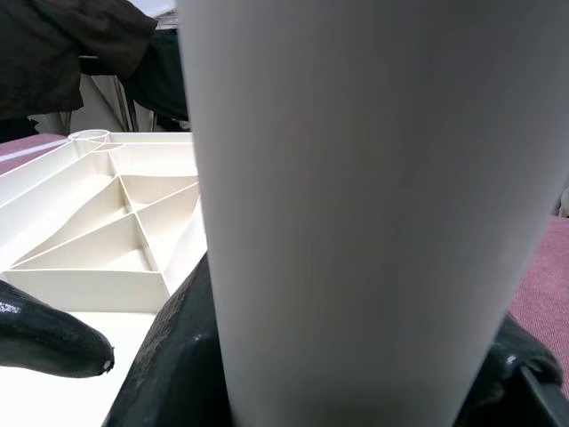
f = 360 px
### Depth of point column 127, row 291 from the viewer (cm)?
23.1 centimetres.

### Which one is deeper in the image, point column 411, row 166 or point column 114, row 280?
Point column 114, row 280.

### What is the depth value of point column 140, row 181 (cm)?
36.1 centimetres.

